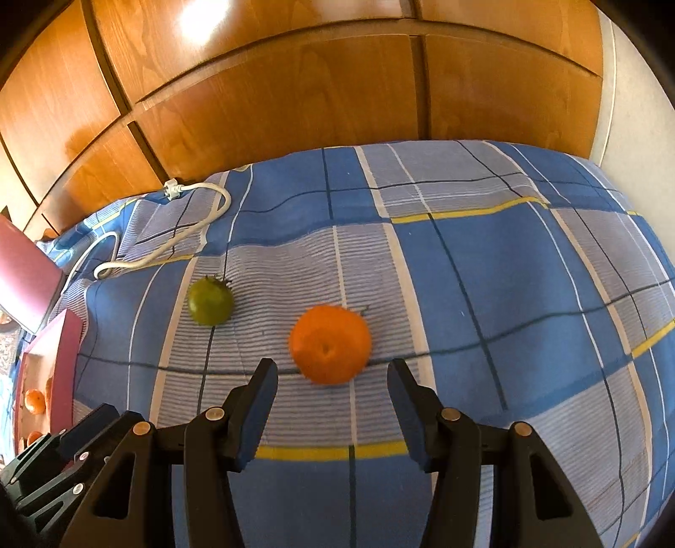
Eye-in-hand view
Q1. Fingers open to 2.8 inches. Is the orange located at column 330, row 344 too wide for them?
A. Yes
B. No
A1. B. No

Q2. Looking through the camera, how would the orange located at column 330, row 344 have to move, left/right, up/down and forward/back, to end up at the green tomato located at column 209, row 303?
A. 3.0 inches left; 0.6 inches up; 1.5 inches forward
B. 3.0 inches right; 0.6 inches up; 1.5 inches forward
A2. A. 3.0 inches left; 0.6 inches up; 1.5 inches forward

